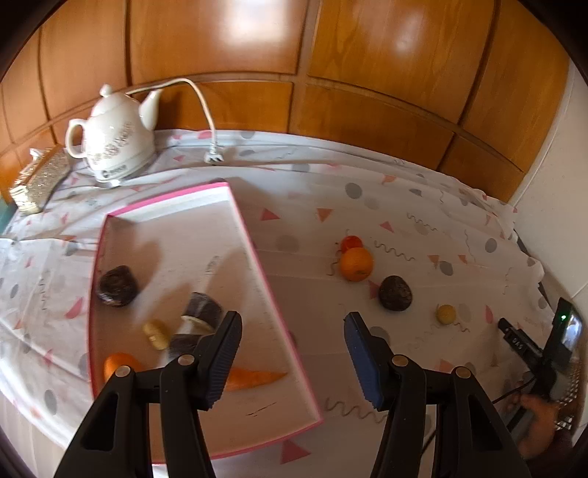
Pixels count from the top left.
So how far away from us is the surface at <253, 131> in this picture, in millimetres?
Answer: Looks like 407 millimetres.
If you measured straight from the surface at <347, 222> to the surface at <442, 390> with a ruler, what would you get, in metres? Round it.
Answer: That's roughly 0.28 metres.
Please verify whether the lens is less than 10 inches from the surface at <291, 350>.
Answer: Yes.
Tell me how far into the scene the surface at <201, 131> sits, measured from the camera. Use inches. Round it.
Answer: About 16 inches from the camera.
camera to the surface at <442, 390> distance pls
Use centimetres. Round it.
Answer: 6 centimetres or so.
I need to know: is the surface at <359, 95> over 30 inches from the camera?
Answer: No.
